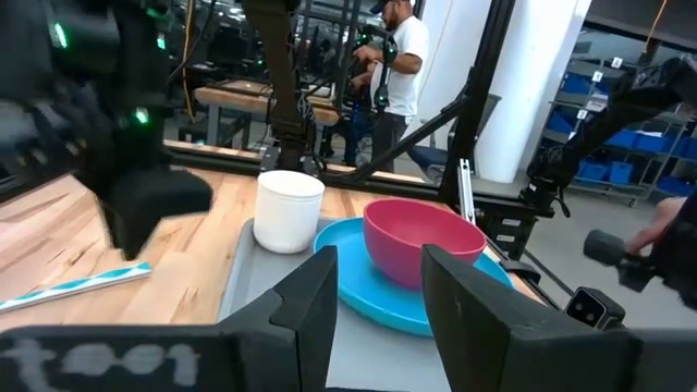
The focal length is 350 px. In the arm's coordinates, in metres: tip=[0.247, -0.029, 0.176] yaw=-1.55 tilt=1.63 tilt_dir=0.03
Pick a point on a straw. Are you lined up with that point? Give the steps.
Straw: pixel (75, 285)
Going straight down, the gripper lands: below the picture
Gap right in the picture ≈ -0.246 m
Gap up in the picture ≈ 0.195 m
Picture right, in the arm's axes = (cos(yaw), sin(yaw)) = (cos(-1.55), sin(-1.55)) = (0.021, -1.000)
Picture up, in the arm's axes = (-sin(yaw), cos(yaw)) = (1.000, 0.021)
Move = gap right * picture right + gap up * picture up = -0.246 * (0.021, -1.000) + 0.195 * (1.000, 0.021) = (0.190, 0.250) m
New position = tip + move = (0.247, -0.029) + (0.190, 0.250) = (0.437, 0.221) m
Length of the move = sqrt(0.190^2 + 0.250^2) = 0.314 m
Lined up (within 0.02 m)? 0.314 >= 0.02, so no
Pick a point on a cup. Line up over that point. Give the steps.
Cup: pixel (288, 210)
Going straight down, the gripper lands: below the picture
Gap right in the picture ≈ -0.071 m
Gap up in the picture ≈ 0.310 m
Picture right, in the arm's axes = (cos(yaw), sin(yaw)) = (cos(-1.55), sin(-1.55)) = (0.021, -1.000)
Picture up, in the arm's axes = (-sin(yaw), cos(yaw)) = (1.000, 0.021)
Move = gap right * picture right + gap up * picture up = -0.071 * (0.021, -1.000) + 0.310 * (1.000, 0.021) = (0.309, 0.078) m
New position = tip + move = (0.247, -0.029) + (0.309, 0.078) = (0.556, 0.049) m
Length of the move = sqrt(0.309^2 + 0.078^2) = 0.319 m
Already lined up (within 0.02 m)? 0.319 >= 0.02, so no
